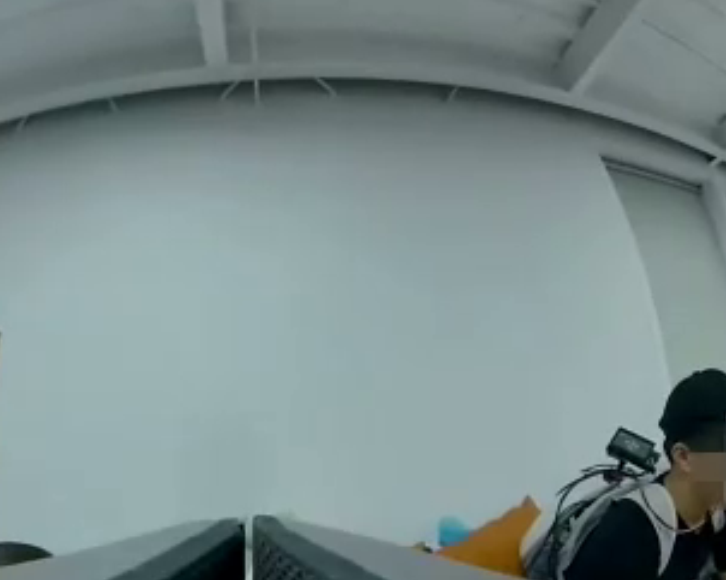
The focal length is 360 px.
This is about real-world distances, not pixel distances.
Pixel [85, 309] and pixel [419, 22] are 6.7 ft apart.
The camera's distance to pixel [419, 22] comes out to 5.5 ft.
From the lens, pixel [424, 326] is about 4.9 ft away.
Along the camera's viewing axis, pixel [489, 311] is 5.2 ft out.
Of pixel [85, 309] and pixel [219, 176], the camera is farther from pixel [219, 176].
